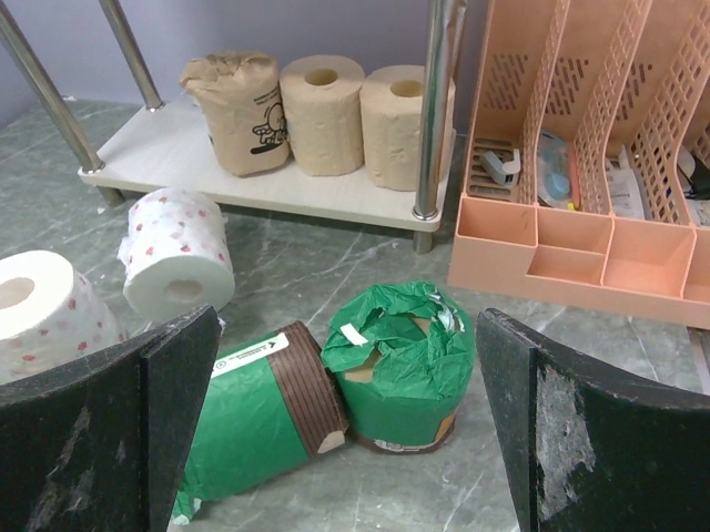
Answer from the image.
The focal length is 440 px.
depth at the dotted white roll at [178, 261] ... 17.3 inches
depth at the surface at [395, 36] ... 25.3 inches
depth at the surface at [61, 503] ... 2.8 inches
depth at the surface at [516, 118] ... 26.5 inches
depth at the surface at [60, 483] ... 2.7 inches
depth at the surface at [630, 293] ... 18.2 inches
